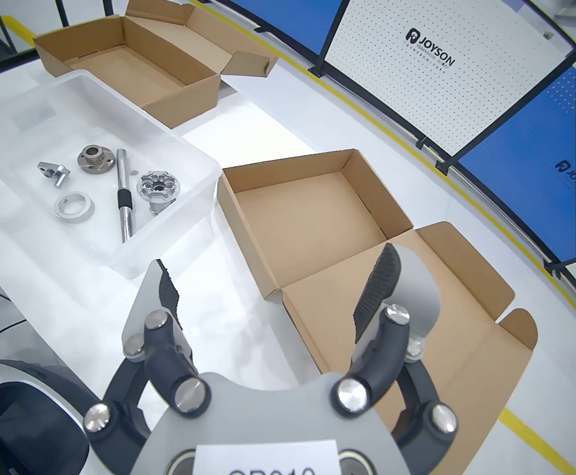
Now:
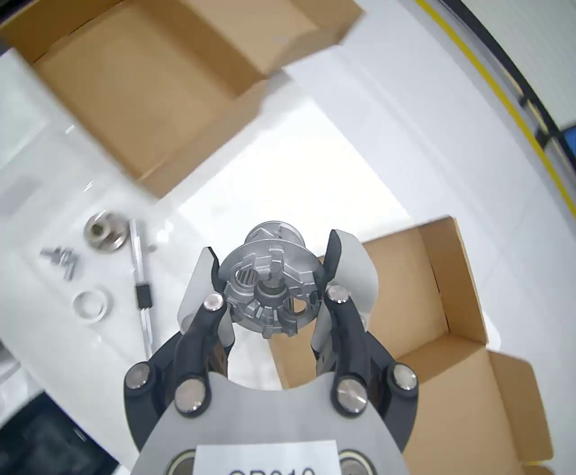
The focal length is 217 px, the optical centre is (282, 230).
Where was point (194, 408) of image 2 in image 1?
on the gripper
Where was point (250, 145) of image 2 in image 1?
[212, 119]
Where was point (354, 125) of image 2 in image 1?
hidden
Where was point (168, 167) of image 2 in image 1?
[155, 110]
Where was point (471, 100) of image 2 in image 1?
[377, 146]
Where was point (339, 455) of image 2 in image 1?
on the gripper
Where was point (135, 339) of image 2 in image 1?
[111, 238]
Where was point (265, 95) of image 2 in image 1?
[220, 97]
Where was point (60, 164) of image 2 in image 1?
[64, 120]
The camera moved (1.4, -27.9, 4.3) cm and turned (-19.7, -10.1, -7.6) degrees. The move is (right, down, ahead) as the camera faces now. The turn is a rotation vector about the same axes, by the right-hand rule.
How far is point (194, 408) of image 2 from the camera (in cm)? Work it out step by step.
In image 1: it moves with the camera, so can't triangulate
Depth ≈ 5.1 cm
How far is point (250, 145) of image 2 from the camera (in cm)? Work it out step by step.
In image 1: (212, 119)
Lens distortion: small
Corrected for the turn = (212, 119) rotated by (19.7, 10.1, 7.6) degrees = (263, -2)
Disparity in y = -2 - 145 = -147 px
Pixels from centre = -2 - 230 = -232 px
Depth = (focal length · move down - pixels from centre · move ahead) / disparity = (217 · (-27.9) - (-232) · 4.3) / (-147) = (-6054.3 - (-997.6)) / (-147) = -5056.7 / (-147) = 34.4 cm
